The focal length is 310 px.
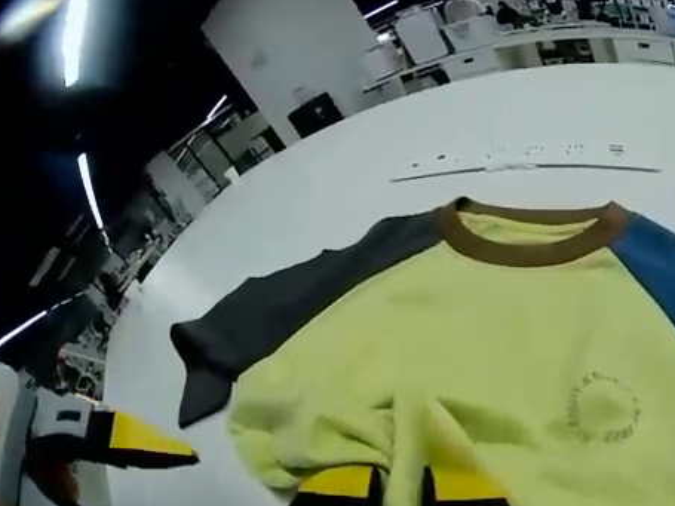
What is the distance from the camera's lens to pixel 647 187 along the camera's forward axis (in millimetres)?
149

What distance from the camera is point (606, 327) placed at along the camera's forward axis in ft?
0.338

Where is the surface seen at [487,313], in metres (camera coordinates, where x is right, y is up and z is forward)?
(0.081, -0.031, 0.153)

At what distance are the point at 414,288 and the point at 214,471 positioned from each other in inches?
8.15

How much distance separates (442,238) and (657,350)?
16.7 centimetres

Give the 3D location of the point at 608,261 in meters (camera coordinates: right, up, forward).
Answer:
(0.148, 0.004, 0.127)

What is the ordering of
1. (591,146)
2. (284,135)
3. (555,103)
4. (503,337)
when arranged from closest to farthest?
(503,337) → (591,146) → (555,103) → (284,135)

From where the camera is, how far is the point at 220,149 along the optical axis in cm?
572.7

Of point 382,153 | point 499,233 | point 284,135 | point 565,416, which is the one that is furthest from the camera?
point 284,135

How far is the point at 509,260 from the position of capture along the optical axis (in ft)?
0.562

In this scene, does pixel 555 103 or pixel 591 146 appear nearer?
pixel 591 146

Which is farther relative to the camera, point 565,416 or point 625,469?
point 565,416

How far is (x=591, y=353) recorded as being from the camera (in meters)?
0.099

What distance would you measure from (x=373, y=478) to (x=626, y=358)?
0.393ft

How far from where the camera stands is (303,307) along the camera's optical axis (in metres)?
0.263

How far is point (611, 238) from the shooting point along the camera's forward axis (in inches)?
5.33

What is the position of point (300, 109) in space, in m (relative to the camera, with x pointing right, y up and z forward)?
(-0.356, 1.239, 2.476)

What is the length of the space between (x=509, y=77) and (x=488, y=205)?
57.3 centimetres

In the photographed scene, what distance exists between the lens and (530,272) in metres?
0.155

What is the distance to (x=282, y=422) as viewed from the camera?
0.453ft

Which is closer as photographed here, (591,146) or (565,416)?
(565,416)

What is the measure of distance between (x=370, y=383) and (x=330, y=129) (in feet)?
3.459

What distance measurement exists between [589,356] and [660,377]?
0.038 meters
